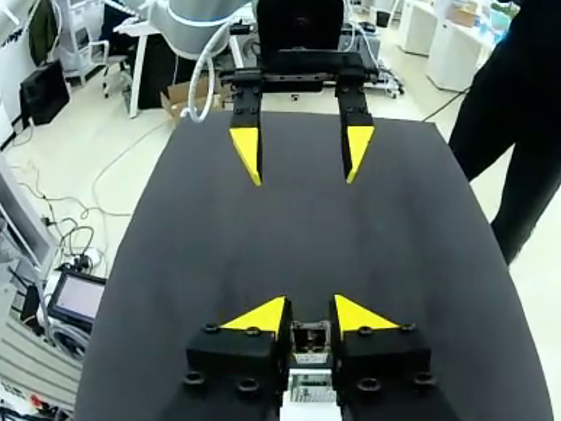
Between the spot at 447,256 and the spot at 152,182, the object deeper in the scene is the spot at 152,182.
Between the spot at 489,375 and the spot at 268,119, the object deeper in the scene is the spot at 268,119.
Between the spot at 148,283 and the spot at 80,83, the object deeper in the scene is the spot at 80,83.
The direct distance between the spot at 84,31 and the spot at 148,283 works out to 3629 millimeters.
By my estimate, the spot at 84,31 is 2533 millimeters from the camera.
